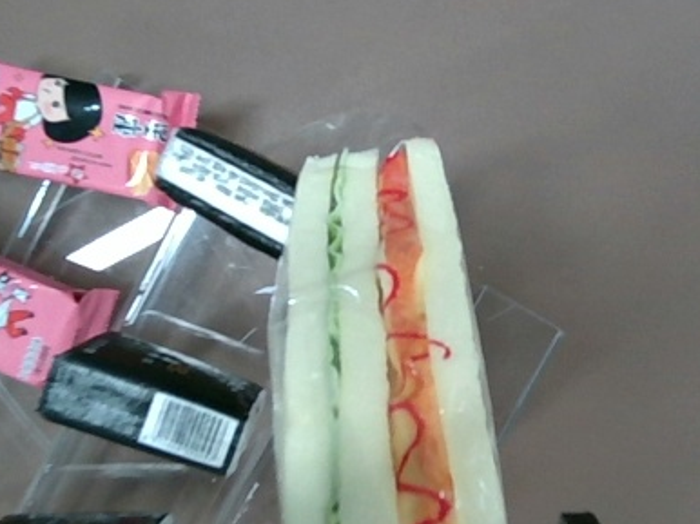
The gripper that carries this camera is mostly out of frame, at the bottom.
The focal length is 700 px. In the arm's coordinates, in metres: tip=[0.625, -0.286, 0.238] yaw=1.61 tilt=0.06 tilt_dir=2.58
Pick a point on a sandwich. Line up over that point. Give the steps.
Sandwich: at (388, 392)
Spot straight below the gripper: (365, 519)
Gap right in the picture ≈ 0.006 m
Gap up in the picture ≈ 0.023 m
Picture right, in the arm's axes = (cos(yaw), sin(yaw)) = (cos(1.61), sin(1.61)) = (-0.039, 0.999)
Picture up, in the arm's axes = (-sin(yaw), cos(yaw)) = (-0.999, -0.039)
Move = gap right · picture right + gap up · picture up = 0.006 · (-0.039, 0.999) + 0.023 · (-0.999, -0.039) = (-0.023, 0.005) m
New position = tip + move = (0.625, -0.286) + (-0.023, 0.005) = (0.602, -0.281) m
Length of the move = √((-0.023)² + 0.005²) = 0.024 m
Lined up before the move (within 0.02 m)? 0.024 ≥ 0.02, so no
